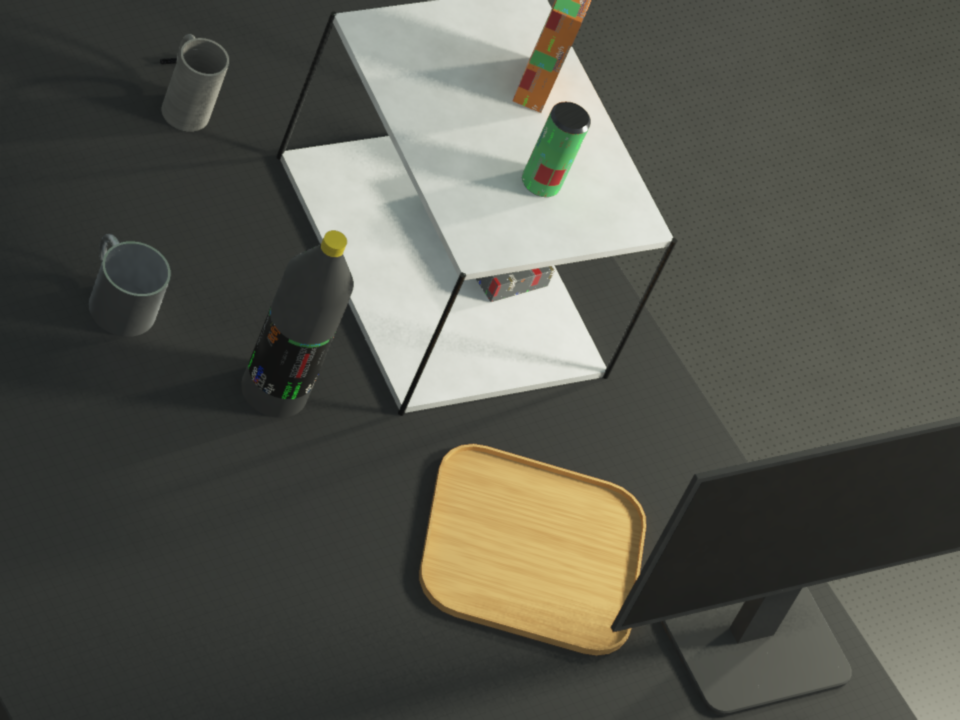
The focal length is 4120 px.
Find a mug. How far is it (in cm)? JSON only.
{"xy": [194, 83], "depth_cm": 544.9}
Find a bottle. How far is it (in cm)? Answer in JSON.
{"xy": [299, 328], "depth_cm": 512.9}
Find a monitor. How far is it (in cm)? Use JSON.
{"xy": [786, 546], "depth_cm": 504.3}
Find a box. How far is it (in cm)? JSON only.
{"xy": [550, 53], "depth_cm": 523.7}
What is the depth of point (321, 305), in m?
5.092
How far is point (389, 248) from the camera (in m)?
5.481
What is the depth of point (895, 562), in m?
5.219
